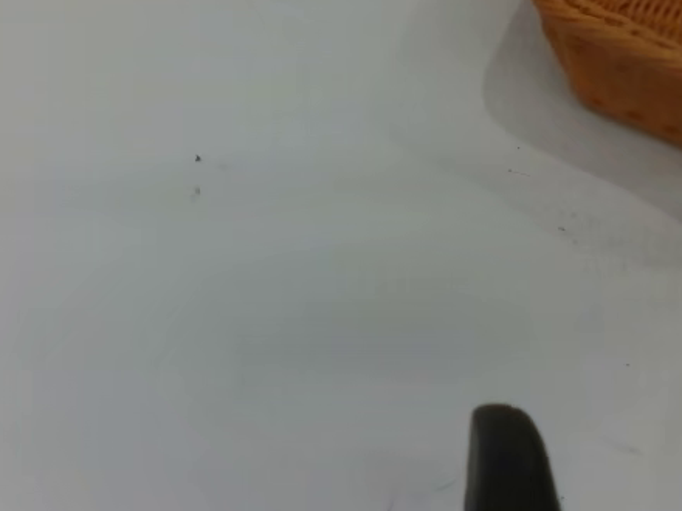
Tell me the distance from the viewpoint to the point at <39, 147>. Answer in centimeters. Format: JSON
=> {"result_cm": 51.4}
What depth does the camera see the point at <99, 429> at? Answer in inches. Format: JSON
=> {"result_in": 17.4}
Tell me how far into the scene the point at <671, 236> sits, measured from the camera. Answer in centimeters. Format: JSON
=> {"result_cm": 47.3}
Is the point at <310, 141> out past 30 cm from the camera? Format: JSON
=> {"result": true}
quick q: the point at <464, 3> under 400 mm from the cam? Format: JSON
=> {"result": false}
